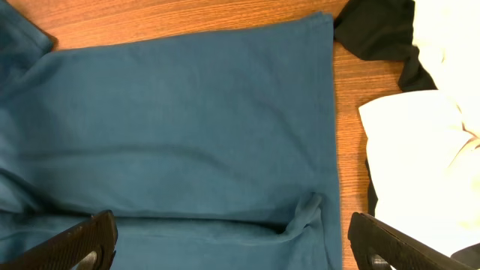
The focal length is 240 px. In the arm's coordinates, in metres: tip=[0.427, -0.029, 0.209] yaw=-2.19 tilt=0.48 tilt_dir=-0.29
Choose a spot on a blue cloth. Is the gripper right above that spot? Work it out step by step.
Blue cloth: at (169, 130)
Spot straight below the gripper: (266, 165)
Gap right in the picture: about -0.135 m
Gap up in the picture: about 0.045 m
Picture right, in the arm's axes = (cos(yaw), sin(yaw)) = (cos(-2.19), sin(-2.19)) = (-0.580, -0.814)
Picture up, in the arm's axes = (-sin(yaw), cos(yaw)) = (0.814, -0.580)
Move = gap right * picture right + gap up * picture up = -0.135 * (-0.580, -0.814) + 0.045 * (0.814, -0.580) = (0.115, 0.084) m
New position = tip + move = (0.427, -0.029) + (0.115, 0.084) = (0.542, 0.055) m
Distance to move = sqrt(0.115^2 + 0.084^2) = 0.142 m
Lined up (within 0.02 m)? 0.142 >= 0.02, so no
